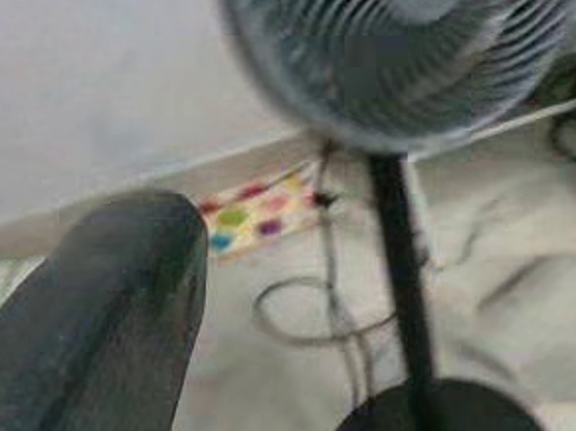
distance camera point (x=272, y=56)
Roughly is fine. 0.54 metres
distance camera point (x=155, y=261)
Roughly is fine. 0.08 metres
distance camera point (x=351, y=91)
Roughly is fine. 0.57 metres
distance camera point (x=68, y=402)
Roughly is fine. 0.07 metres
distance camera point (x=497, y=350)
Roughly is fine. 1.13 metres
